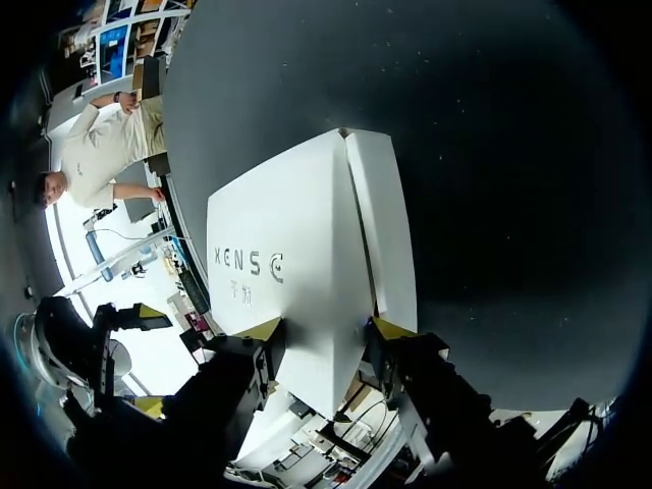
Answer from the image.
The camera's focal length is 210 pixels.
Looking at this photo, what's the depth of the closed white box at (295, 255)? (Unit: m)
0.10 metres
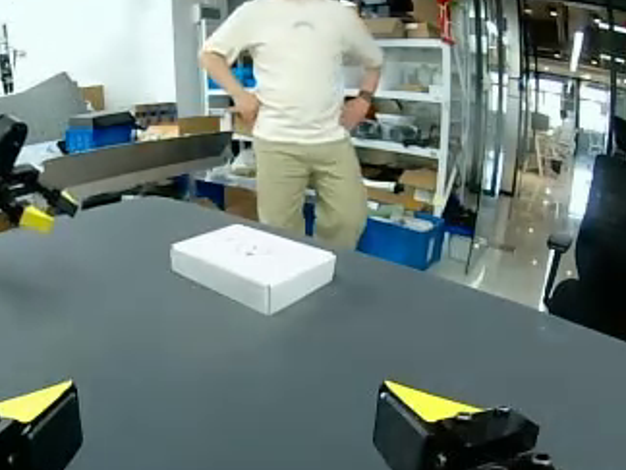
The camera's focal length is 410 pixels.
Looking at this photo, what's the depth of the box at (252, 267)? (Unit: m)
0.53 metres
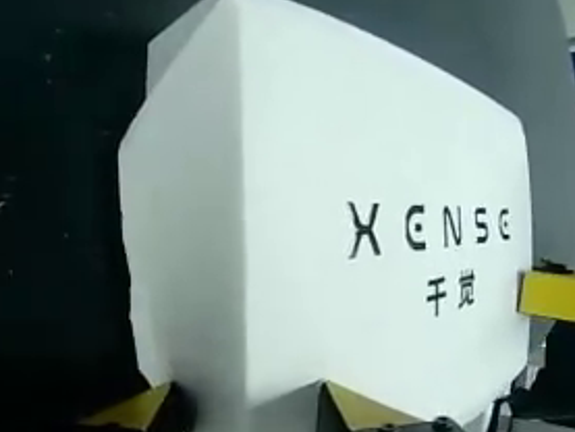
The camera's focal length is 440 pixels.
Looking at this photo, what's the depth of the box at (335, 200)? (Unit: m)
0.12 metres
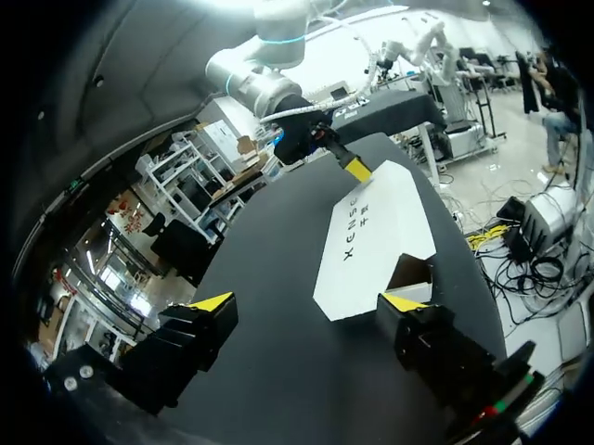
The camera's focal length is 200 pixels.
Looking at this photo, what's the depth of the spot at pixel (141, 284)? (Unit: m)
3.95 metres
